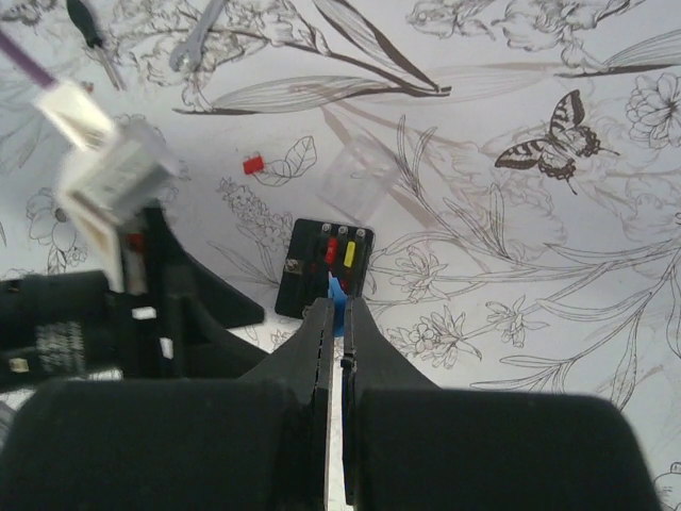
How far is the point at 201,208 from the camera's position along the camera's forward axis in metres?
0.396

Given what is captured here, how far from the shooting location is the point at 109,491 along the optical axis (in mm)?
29

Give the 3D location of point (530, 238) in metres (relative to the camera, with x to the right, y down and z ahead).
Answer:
(0.147, -0.015, 0.327)

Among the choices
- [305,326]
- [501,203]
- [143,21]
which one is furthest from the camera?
[143,21]

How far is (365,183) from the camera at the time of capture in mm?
365

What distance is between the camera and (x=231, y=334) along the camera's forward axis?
221mm

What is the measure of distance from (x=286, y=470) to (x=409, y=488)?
0.019 metres

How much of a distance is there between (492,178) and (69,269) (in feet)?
1.350

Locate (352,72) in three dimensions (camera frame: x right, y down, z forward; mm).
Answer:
(8, -173, 389)

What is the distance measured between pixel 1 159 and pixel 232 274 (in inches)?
12.73

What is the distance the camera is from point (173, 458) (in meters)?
0.031

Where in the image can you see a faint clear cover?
[356,176]

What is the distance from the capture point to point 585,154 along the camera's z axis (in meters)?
0.330

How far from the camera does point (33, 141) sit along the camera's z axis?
0.460 m

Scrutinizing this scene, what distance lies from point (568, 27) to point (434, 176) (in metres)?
0.172

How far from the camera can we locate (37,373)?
0.198 metres

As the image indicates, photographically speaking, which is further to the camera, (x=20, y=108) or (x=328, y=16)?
(x=20, y=108)

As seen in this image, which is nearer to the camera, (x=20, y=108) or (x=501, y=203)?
(x=501, y=203)
